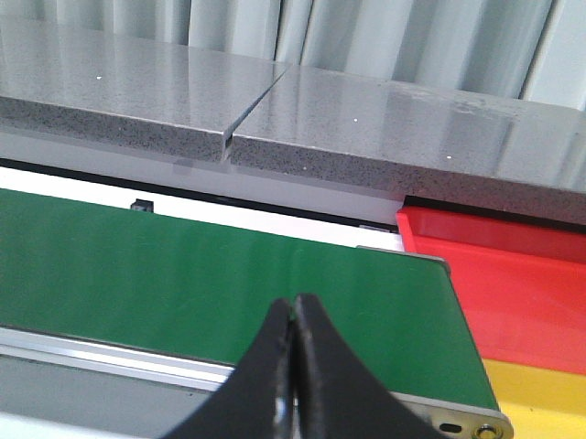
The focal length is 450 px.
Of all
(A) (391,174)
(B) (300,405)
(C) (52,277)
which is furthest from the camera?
(A) (391,174)

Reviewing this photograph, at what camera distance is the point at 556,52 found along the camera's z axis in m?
0.98

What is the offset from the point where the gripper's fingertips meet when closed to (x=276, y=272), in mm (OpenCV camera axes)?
(-15, 13, 206)

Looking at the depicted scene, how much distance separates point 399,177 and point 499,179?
0.348ft

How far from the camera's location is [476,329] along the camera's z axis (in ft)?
1.31

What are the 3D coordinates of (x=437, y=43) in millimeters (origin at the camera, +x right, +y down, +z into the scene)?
(317, -375, 1015)

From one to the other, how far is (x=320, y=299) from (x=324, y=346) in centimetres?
21.6

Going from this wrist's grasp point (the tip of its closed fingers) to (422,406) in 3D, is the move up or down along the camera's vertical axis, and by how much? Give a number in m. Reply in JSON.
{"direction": "down", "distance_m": 0.070}

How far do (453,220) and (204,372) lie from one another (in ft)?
1.24

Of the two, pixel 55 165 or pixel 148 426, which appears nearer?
pixel 148 426

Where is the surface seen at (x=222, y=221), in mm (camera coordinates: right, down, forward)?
(-85, 14, 517)

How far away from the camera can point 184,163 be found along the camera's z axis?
0.55 m

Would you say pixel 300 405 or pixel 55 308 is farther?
pixel 55 308

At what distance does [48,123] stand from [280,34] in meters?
0.63

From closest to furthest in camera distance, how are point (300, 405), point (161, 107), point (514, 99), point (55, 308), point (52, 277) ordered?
1. point (300, 405)
2. point (55, 308)
3. point (52, 277)
4. point (161, 107)
5. point (514, 99)

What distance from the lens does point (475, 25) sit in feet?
3.25

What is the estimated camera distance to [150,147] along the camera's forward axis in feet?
1.75

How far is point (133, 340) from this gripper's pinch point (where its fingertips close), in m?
0.17

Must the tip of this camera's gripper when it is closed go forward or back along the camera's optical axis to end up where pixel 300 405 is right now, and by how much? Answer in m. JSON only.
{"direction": "back", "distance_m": 0.023}

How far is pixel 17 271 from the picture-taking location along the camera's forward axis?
288mm

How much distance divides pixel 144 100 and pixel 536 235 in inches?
20.13

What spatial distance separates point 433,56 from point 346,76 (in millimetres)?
211

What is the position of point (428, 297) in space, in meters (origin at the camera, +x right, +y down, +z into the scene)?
(0.095, 0.062, 0.320)

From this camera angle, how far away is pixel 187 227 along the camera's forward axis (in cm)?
36.2

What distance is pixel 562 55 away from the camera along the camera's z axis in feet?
3.23

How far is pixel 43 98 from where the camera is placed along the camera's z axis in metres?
0.54

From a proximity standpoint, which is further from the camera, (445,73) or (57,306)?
(445,73)
